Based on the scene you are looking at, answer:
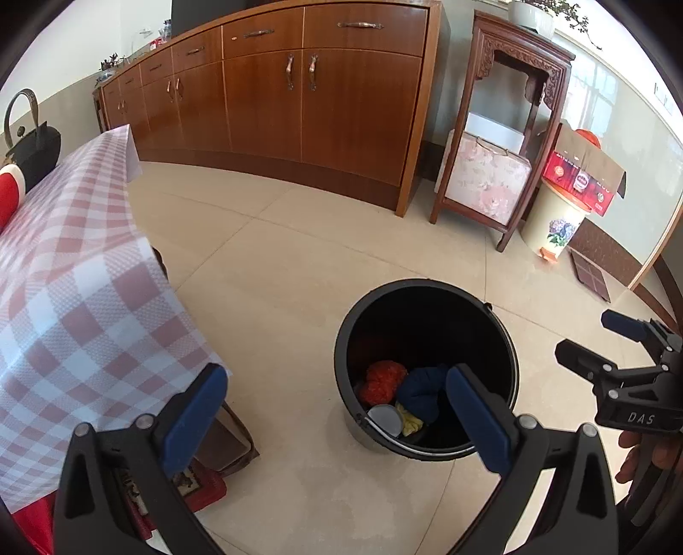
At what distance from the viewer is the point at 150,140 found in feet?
3.74

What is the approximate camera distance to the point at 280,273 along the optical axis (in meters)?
0.68

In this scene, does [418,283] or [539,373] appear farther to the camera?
[539,373]

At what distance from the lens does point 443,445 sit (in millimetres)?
298

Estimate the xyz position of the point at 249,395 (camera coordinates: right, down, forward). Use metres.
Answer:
(-0.167, 0.206, 0.469)

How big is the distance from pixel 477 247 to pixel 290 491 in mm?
892

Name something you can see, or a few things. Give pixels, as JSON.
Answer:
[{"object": "worktop", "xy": [86, 265]}]

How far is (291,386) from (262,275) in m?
0.31

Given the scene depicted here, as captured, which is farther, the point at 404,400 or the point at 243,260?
the point at 243,260

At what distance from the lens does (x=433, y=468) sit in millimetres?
386

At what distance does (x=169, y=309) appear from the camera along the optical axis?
89 millimetres

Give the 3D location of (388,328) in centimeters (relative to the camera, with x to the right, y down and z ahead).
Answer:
(8.8, 6.0, 41.3)

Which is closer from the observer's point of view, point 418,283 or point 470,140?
point 418,283

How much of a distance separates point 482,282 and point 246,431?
0.73 m

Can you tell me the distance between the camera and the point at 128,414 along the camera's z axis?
0.338ft

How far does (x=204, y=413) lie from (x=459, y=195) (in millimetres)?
922

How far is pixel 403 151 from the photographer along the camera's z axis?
0.72 metres

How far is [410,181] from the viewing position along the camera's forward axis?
2.534 ft
